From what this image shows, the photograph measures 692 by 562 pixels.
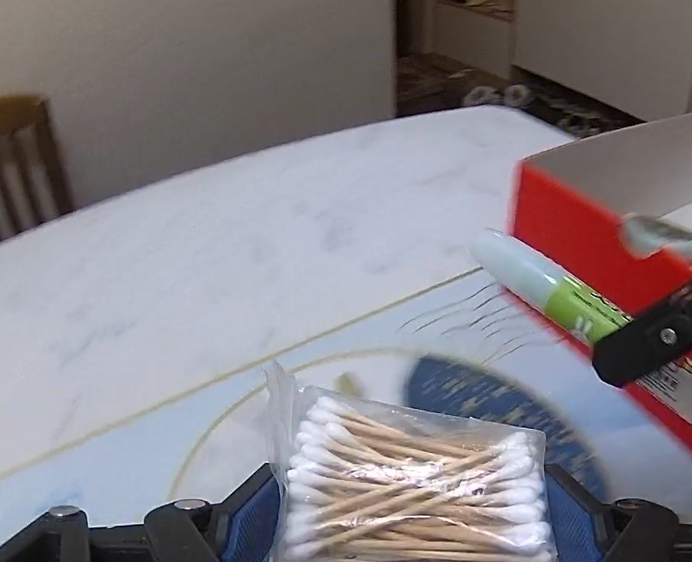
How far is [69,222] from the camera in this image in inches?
21.17

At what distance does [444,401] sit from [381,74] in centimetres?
124.1

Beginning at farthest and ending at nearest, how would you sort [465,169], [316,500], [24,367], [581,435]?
[465,169], [24,367], [581,435], [316,500]

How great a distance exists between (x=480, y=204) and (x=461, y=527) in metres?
0.413

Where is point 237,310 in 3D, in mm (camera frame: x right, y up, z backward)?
(-79, -21, -414)

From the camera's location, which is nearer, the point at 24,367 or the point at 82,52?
the point at 24,367

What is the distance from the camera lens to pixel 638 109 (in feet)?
6.724

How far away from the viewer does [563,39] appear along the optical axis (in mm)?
2252

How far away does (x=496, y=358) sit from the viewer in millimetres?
359

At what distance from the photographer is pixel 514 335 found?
0.374 m

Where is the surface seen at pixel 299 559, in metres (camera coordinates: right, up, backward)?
(-0.012, -0.066, -0.125)

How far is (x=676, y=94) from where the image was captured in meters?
1.858

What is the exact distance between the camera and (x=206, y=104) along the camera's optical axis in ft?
4.017

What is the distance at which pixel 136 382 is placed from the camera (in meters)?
0.363

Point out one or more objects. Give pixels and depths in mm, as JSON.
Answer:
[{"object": "cotton swabs", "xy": [418, 502], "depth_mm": 131}]

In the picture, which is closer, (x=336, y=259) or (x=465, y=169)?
(x=336, y=259)

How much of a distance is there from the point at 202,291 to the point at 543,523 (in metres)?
0.352

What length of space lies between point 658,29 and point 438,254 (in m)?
1.984
